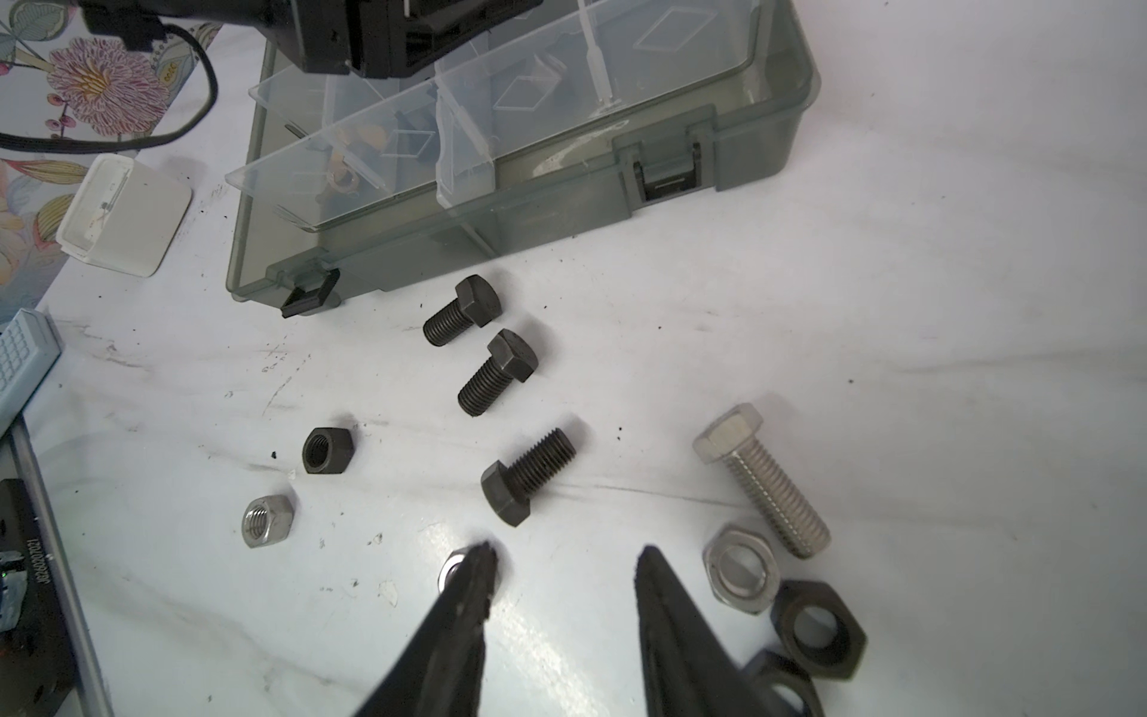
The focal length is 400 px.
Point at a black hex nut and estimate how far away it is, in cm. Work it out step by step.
Pixel: (328, 446)
Edges: (302, 450), (353, 450)
Apparent span = 353 - 302 = 51 px
Actual span ≈ 2.9 cm
Distance = focal length · actual span / apparent span = 400 · 2.9 / 51 = 22.7 cm
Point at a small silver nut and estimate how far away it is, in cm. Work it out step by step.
Pixel: (269, 516)
Edges: (241, 528), (292, 513)
Apparent span = √((292 - 241)² + (528 - 513)²) = 53 px
Actual span ≈ 2.9 cm
Distance = focal length · actual span / apparent span = 400 · 2.9 / 53 = 21.9 cm
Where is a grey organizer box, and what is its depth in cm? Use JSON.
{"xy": [711, 135], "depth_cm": 15.1}
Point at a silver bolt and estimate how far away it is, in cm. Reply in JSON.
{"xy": [726, 444], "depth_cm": 14.2}
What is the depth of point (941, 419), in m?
0.14
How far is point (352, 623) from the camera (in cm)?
20.1
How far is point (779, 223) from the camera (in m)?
0.18
